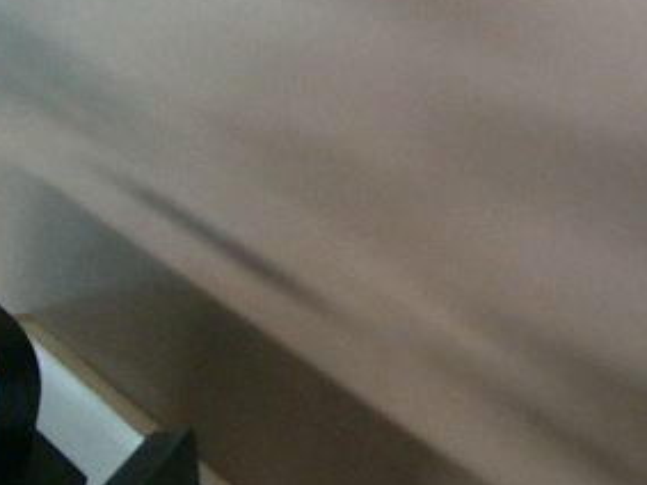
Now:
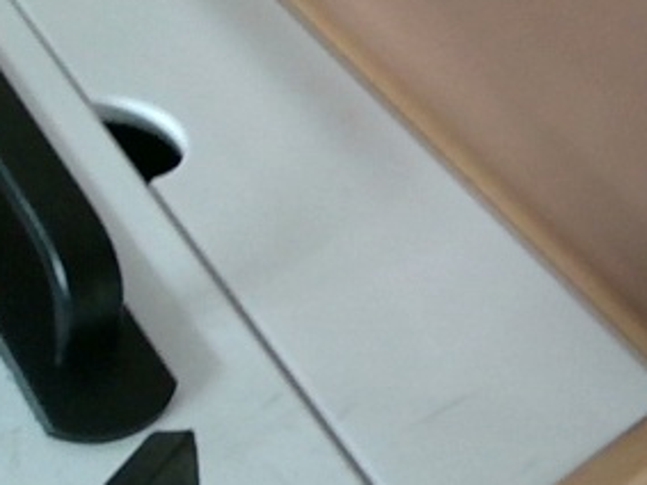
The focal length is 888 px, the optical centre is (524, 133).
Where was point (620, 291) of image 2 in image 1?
out of view
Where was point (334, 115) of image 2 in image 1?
out of view
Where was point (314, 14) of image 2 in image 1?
[139, 425]
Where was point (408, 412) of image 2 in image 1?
out of view
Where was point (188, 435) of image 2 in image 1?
on the gripper
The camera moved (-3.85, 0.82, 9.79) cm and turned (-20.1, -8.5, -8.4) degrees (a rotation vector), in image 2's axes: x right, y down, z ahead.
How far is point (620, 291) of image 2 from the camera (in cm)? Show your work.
Same point in image 1: out of view, so can't triangulate
Depth by eye ≈ 29.1 cm
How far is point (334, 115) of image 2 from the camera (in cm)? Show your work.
Same point in image 1: out of view, so can't triangulate
Depth by eye ≈ 31.6 cm
